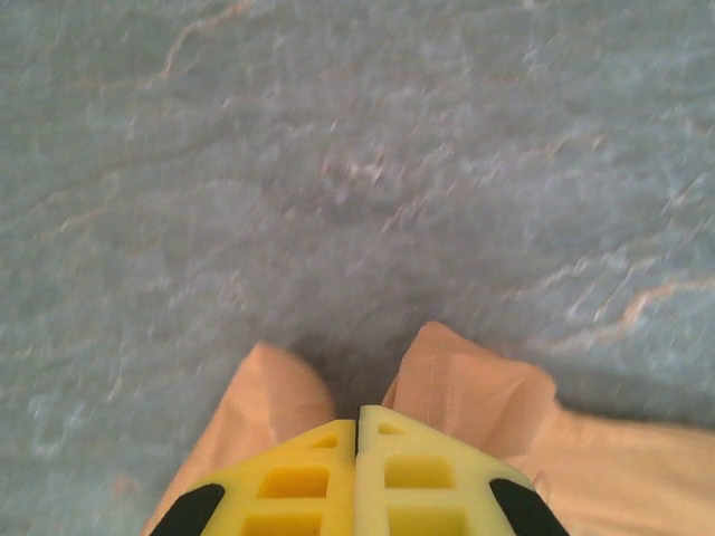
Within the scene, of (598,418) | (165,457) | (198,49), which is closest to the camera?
(598,418)

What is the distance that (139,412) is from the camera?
27.2cm

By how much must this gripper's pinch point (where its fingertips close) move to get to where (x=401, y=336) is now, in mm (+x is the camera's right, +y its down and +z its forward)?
(27, 4, 159)

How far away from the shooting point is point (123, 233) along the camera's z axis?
286 millimetres

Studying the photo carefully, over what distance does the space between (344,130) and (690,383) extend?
0.776ft

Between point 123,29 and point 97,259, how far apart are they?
0.162 meters

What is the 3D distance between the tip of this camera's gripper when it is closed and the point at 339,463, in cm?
2.3

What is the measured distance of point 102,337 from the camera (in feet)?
0.923

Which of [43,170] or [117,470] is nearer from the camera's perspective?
[117,470]

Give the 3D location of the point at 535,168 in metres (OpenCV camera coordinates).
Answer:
(0.105, -0.058, 0.250)

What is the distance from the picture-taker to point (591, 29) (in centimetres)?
25.4

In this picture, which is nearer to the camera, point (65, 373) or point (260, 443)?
point (260, 443)

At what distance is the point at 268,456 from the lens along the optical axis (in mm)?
73

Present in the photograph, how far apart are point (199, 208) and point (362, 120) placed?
11.7 centimetres

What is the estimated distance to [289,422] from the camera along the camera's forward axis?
23.4 cm

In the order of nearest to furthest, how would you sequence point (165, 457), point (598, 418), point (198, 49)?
point (598, 418) < point (165, 457) < point (198, 49)

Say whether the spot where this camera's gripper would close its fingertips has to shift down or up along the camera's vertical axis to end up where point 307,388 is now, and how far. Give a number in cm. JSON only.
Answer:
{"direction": "down", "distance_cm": 3.2}

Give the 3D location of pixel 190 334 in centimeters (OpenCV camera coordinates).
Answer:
(-10.0, 4.1, 27.2)

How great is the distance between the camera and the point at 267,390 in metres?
0.241

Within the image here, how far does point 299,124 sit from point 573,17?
0.174 m

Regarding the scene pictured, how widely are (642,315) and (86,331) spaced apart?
0.333 metres

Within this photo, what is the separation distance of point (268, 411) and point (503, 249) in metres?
0.158

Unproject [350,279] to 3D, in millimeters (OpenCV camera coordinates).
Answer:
(-1, 6, 260)

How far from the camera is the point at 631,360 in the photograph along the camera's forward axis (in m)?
0.233

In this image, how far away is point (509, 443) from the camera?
0.751ft

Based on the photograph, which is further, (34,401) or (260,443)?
(34,401)

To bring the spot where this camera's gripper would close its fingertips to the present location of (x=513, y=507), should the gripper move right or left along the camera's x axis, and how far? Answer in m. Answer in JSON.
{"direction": "right", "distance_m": 0.020}
